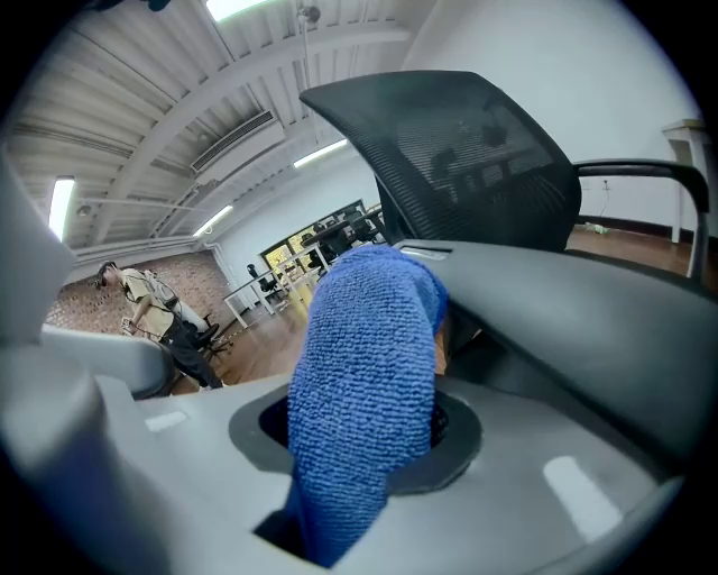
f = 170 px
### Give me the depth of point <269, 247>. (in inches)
177.2 in

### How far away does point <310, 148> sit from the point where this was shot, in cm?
322.7 cm

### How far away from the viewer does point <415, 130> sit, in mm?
167 mm

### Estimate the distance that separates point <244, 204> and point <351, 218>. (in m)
2.784 m

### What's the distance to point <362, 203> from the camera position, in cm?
442.0 cm

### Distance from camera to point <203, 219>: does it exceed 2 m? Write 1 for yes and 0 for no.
1

